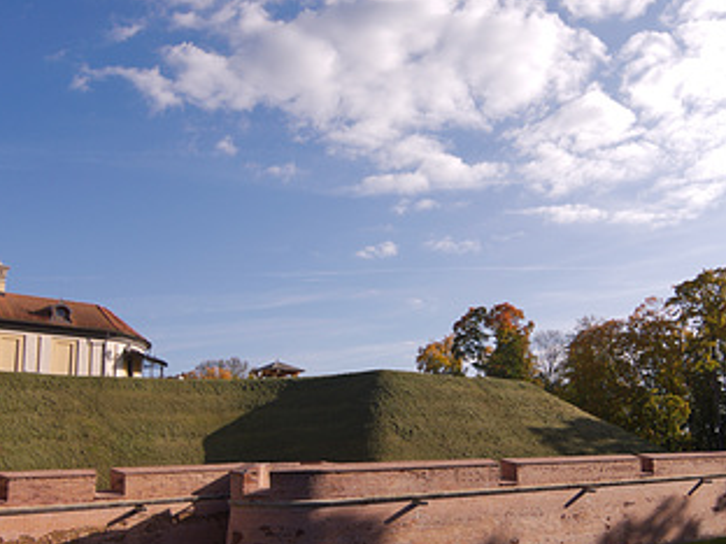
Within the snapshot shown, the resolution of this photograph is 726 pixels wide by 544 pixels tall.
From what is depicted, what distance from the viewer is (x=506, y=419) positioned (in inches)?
1250

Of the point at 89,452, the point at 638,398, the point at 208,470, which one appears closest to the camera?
the point at 208,470

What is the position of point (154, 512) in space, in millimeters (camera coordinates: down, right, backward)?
(5769, -4935, -17059)

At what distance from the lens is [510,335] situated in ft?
161

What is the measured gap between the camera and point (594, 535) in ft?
63.7

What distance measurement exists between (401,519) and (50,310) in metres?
30.3

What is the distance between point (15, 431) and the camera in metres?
23.5

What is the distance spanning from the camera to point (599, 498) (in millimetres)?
19694

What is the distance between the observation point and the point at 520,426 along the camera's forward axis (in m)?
31.3

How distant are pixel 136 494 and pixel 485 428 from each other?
17.1 m

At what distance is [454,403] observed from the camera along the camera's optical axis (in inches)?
1253

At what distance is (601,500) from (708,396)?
22264 millimetres

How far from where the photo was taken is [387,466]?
1615 cm

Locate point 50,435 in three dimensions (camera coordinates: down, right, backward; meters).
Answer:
(5.48, -10.27, -24.03)

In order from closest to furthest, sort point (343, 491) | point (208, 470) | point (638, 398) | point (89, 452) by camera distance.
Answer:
1. point (343, 491)
2. point (208, 470)
3. point (89, 452)
4. point (638, 398)

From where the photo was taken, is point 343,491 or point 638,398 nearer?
point 343,491

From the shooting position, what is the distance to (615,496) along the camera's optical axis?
20.1 meters

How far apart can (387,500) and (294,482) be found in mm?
2172

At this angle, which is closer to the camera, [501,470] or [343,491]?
[343,491]

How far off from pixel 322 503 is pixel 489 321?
38.9 meters

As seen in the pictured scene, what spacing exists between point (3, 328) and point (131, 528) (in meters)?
25.7

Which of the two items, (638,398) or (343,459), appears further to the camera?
(638,398)

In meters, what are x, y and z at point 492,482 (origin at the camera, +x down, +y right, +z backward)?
(5.34, 3.28, -17.80)
